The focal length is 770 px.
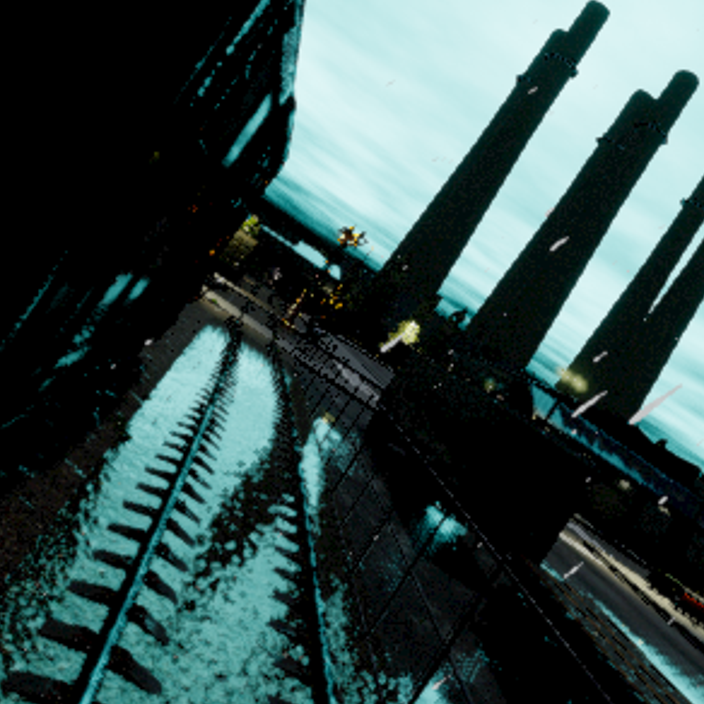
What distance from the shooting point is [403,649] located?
11012 mm

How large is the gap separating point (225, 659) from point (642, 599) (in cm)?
3681

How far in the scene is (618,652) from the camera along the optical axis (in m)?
12.7

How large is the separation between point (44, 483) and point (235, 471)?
4.98 metres

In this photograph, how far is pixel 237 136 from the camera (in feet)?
22.6

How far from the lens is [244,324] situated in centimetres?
3844

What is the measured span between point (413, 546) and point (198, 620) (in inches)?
461

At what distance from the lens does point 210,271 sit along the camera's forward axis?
14374 millimetres

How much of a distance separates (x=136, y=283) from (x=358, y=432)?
24861 mm

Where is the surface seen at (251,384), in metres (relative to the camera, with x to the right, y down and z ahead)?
(-2.88, 0.84, 22.52)

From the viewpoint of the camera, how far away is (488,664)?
13982 mm

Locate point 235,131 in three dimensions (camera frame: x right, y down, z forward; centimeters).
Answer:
(-106, -203, 687)

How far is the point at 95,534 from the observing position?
8.04 metres

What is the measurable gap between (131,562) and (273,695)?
181cm

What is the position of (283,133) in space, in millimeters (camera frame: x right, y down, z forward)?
(-888, -2854, 9776)

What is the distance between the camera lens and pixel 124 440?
1122 cm

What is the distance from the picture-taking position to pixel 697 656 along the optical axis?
32.0 meters
